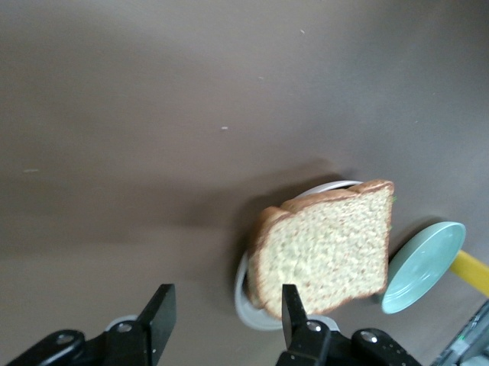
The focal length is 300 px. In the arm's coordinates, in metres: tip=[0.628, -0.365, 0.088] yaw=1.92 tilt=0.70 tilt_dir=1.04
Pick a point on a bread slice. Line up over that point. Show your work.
Bread slice: at (323, 243)
Spot straight below the gripper: (176, 206)
Error right in the picture ~ 0.116 m
Error up in the picture ~ -0.056 m
Picture right, in the arm's axes = (cos(yaw), sin(yaw)) = (cos(1.92), sin(1.92)) = (-0.342, 0.940)
Picture up, in the arm's axes = (-sin(yaw), cos(yaw)) = (-0.940, -0.342)
Move = error right * picture right + error up * picture up = 0.116 * (-0.342, 0.940) + (-0.056) * (-0.940, -0.342) = (0.013, 0.128) m
Goal = tip + move = (0.628, -0.365) + (0.013, 0.128) = (0.641, -0.237) m
Length of the move = sqrt(0.013**2 + 0.128**2) = 0.129 m
Lined up before moving (within 0.02 m)? 0.129 >= 0.02, so no
